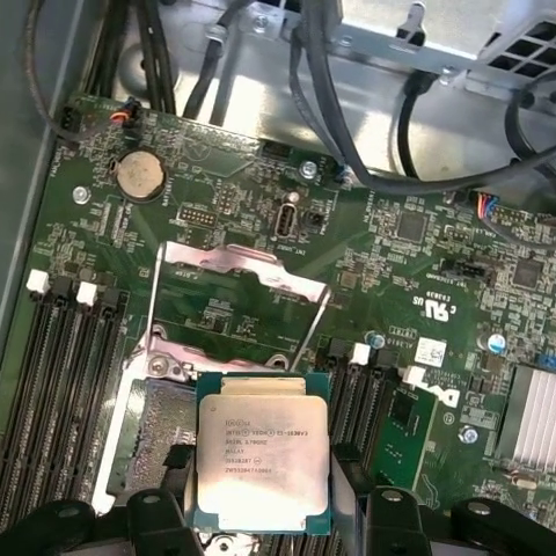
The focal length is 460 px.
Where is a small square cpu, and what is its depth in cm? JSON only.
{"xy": [262, 423], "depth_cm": 15.2}
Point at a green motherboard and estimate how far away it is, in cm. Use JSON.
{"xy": [424, 284], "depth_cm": 20.8}
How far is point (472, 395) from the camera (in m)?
0.209
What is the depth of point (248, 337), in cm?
20.5
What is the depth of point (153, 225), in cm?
20.3
